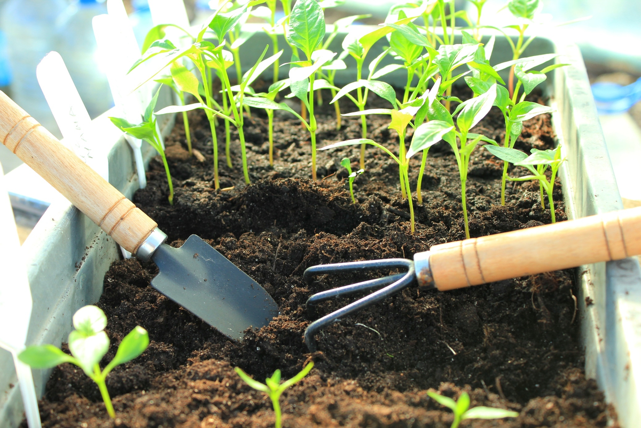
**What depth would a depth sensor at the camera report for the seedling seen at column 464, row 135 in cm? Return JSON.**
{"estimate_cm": 33.8}

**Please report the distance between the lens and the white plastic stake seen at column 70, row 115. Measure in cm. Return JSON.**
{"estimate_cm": 36.7}

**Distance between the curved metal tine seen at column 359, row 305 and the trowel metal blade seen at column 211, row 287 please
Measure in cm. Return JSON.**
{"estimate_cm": 9.1}

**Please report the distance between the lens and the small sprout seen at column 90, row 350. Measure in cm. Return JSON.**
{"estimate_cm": 27.5}

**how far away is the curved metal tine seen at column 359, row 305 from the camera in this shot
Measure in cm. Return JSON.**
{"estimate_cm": 31.5}

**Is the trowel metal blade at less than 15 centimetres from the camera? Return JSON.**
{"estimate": false}

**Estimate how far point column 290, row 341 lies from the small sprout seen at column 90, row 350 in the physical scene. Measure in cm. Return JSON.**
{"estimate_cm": 10.3}

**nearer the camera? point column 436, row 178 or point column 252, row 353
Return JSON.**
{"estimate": "point column 252, row 353"}

